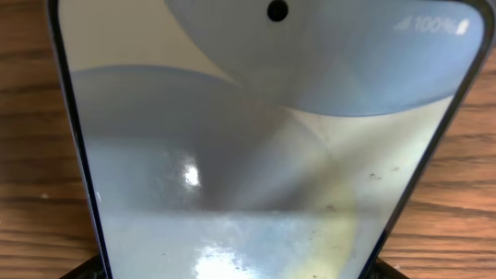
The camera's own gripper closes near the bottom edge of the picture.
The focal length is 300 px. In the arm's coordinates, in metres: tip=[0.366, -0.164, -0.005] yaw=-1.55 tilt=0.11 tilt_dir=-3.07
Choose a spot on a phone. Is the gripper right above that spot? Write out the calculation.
Phone: at (261, 109)
Spot straight below the gripper: (221, 272)
Error right in the picture ≈ 0.008 m
Error up in the picture ≈ 0.057 m
Picture right, in the arm's axes = (cos(yaw), sin(yaw)) = (cos(-1.55), sin(-1.55)) = (0.021, -1.000)
Picture up, in the arm's axes = (-sin(yaw), cos(yaw)) = (1.000, 0.021)
Move = error right × picture right + error up × picture up = 0.008 × (0.021, -1.000) + 0.057 × (1.000, 0.021) = (0.057, -0.007) m
New position = tip + move = (0.366, -0.164) + (0.057, -0.007) = (0.423, -0.171) m
Length of the move = √(0.057² + (-0.007)²) = 0.057 m
Lined up (within 0.02 m)? 0.057 ≥ 0.02, so no
